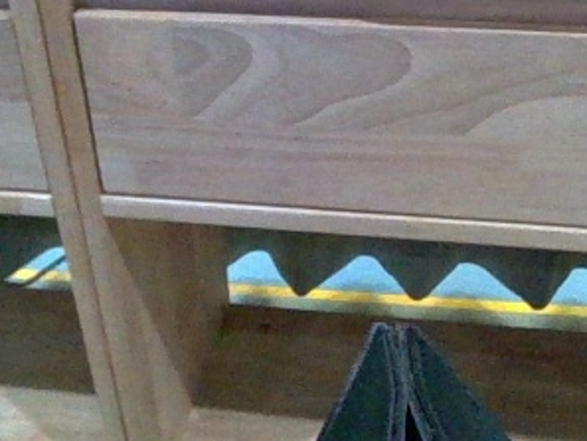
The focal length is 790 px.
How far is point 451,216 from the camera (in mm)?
510

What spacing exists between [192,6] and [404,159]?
0.159 m

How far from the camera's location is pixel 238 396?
83.6 centimetres

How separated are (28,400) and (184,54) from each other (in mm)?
515

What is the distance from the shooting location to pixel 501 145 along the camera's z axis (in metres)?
0.474

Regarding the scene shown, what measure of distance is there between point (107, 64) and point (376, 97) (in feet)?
0.552

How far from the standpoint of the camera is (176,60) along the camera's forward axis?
478 millimetres

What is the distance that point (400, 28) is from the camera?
0.441 meters

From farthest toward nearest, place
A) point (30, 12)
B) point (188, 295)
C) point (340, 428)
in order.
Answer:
point (188, 295) > point (30, 12) > point (340, 428)

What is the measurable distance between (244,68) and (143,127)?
8.4cm

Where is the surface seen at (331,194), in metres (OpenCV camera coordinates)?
(0.025, -0.017, 0.516)

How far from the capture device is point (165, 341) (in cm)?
73.5

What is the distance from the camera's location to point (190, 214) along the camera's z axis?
1.781ft

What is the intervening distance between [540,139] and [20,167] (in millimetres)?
349

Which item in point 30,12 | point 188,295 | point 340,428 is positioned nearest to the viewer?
point 340,428

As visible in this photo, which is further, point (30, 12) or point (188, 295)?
point (188, 295)

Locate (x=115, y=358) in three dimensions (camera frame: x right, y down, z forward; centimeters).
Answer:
(-14.0, 10.8, 63.4)

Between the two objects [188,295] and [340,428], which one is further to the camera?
[188,295]

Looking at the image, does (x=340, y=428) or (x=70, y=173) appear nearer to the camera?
(x=340, y=428)

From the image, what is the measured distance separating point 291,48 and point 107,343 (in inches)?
11.51

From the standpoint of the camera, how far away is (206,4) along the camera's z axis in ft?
1.504

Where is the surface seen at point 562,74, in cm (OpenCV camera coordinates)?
(15.4, -8.4, 44.0)

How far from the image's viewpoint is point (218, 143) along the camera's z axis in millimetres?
509
